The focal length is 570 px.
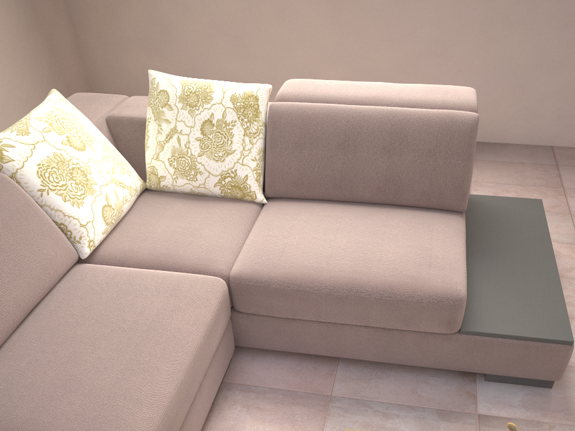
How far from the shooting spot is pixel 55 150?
6.68 feet

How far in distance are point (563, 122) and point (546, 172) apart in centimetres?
43

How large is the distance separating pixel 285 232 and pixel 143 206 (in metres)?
0.59

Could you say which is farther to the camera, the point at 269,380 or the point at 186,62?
the point at 186,62

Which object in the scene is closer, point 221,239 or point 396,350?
point 396,350

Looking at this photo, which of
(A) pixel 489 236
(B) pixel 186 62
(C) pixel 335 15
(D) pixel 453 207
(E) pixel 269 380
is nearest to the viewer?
(E) pixel 269 380

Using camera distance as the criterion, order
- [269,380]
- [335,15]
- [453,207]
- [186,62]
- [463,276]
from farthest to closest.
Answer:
1. [186,62]
2. [335,15]
3. [453,207]
4. [269,380]
5. [463,276]

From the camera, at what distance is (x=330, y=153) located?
2.25 m

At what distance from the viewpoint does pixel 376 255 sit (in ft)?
6.34

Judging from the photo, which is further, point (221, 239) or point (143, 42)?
point (143, 42)

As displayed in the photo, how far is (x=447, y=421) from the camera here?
1.76 metres

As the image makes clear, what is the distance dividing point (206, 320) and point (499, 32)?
2.59 meters

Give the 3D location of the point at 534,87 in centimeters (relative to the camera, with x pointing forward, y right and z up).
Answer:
(353, 144, 73)

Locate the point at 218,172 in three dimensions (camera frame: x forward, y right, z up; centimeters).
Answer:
(230, -26, 16)

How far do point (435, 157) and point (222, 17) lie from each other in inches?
81.3

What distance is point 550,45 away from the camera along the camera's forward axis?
341cm

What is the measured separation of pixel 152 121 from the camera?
239 cm

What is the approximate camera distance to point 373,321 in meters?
1.85

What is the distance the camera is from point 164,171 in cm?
235

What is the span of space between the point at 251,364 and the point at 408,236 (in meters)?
0.73

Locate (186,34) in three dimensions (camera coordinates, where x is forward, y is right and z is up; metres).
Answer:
(3.87, -0.61, 1.06)

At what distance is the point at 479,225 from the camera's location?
2398 millimetres

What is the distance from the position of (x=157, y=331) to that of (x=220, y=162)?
2.79ft
